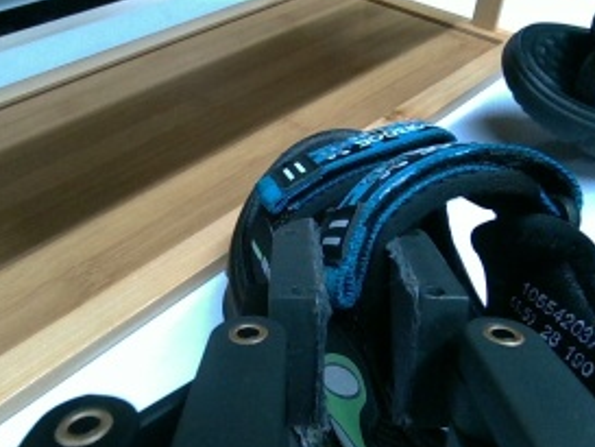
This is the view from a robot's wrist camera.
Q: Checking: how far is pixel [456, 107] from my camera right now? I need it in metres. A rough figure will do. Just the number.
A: 0.31
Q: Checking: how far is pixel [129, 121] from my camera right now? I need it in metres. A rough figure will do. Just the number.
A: 0.30
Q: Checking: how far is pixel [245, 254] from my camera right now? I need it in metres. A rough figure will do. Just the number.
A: 0.14
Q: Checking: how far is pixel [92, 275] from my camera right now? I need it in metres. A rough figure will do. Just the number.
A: 0.21
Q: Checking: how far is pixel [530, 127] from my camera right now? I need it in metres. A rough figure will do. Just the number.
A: 0.29
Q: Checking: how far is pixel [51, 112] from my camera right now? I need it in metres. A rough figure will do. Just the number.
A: 0.31
